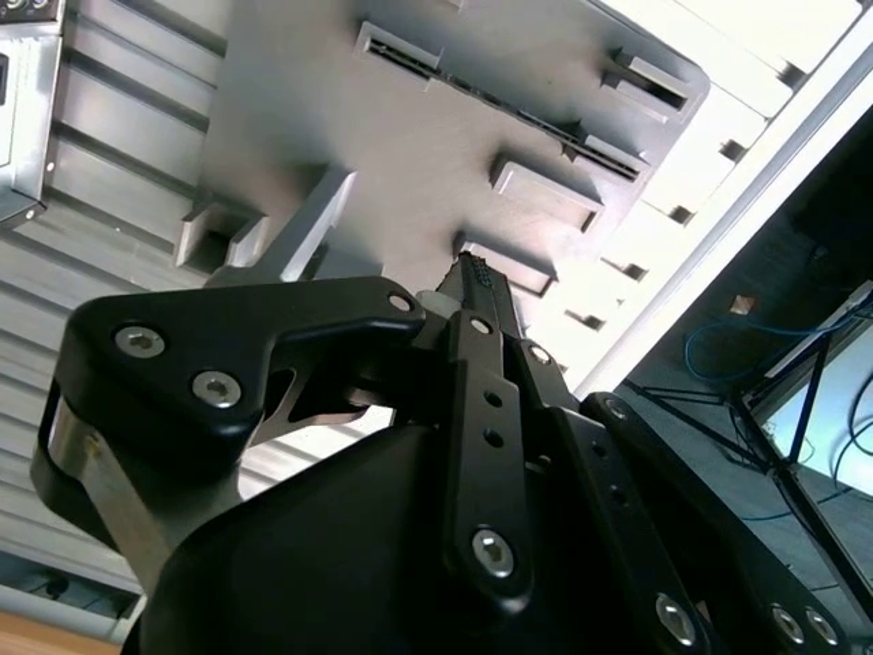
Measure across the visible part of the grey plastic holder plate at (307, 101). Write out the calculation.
True size ≈ 23.6 cm
Edge pixels: (206, 144), (671, 144)
Size in the image = 671 - 206 = 465 px
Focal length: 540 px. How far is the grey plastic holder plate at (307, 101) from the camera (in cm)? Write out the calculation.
Depth = focal length * true size / size in the image = 540 * 23.6 / 465 = 27.4 cm
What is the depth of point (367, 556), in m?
0.07
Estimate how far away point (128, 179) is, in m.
0.29
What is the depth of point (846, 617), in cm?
189.7
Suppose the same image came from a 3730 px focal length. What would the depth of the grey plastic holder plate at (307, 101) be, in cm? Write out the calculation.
Depth = focal length * true size / size in the image = 3730 * 23.6 / 465 = 189.3 cm
